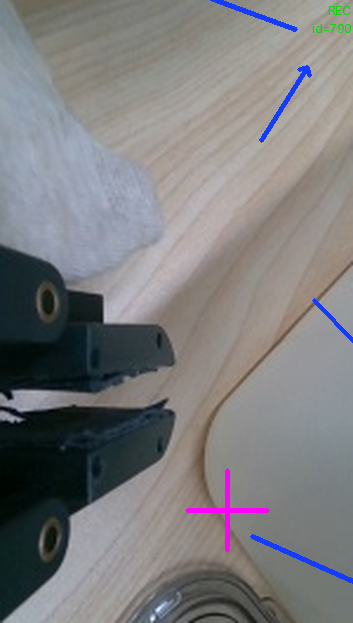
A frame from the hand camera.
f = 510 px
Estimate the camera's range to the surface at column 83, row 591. About 135 millimeters.
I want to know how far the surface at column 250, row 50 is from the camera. About 184 millimeters.
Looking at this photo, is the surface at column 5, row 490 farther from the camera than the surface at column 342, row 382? No.
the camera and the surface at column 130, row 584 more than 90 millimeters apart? Yes.
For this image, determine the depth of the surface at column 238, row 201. About 176 millimeters.
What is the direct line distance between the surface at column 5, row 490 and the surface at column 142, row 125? About 119 millimeters.
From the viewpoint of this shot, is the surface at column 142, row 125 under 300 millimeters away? Yes.
